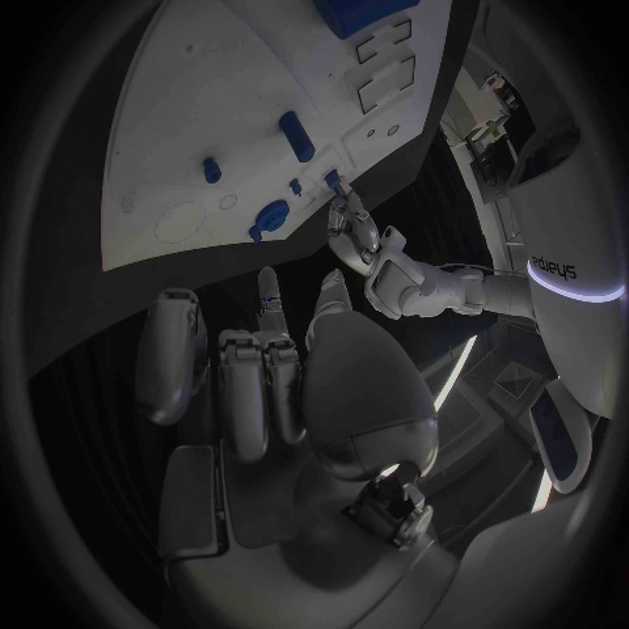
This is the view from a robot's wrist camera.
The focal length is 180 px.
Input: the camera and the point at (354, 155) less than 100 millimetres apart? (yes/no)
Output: No.
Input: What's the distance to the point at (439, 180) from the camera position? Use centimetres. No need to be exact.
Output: 110 centimetres.
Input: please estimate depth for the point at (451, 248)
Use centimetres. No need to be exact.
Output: 118 centimetres.
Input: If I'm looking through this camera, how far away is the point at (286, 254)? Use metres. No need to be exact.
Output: 0.61 metres.
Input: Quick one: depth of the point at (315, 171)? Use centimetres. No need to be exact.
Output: 23 centimetres.
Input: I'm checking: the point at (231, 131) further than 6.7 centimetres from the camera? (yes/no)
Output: Yes.
